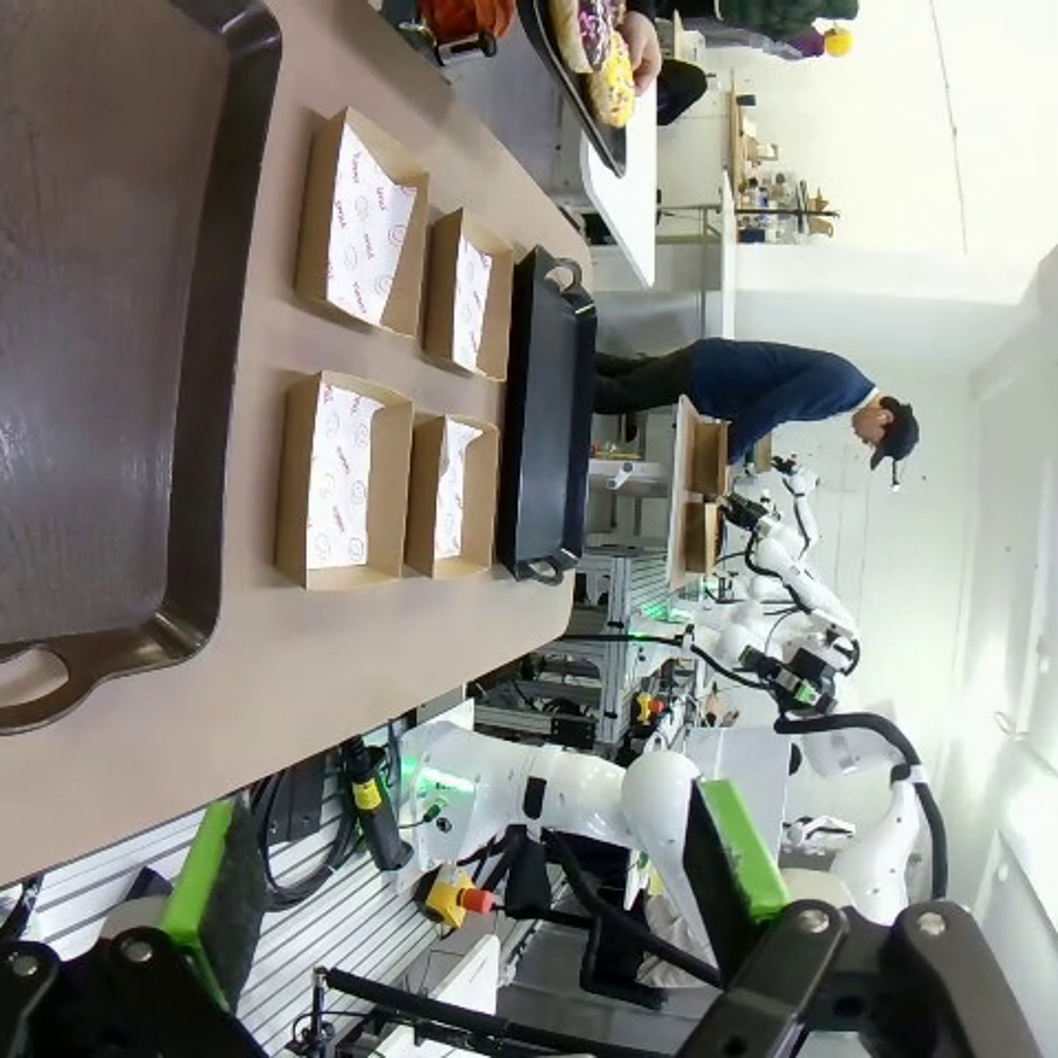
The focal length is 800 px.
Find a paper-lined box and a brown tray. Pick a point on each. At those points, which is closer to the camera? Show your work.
Paper-lined box: pixel (344, 463), depth ≈ 59.0 cm
Brown tray: pixel (31, 170), depth ≈ 29.7 cm
Comparison: 29.7 < 59.0
Closer to the camera: brown tray
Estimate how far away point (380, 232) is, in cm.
59.4
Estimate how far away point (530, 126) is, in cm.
295.9
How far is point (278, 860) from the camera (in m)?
0.78
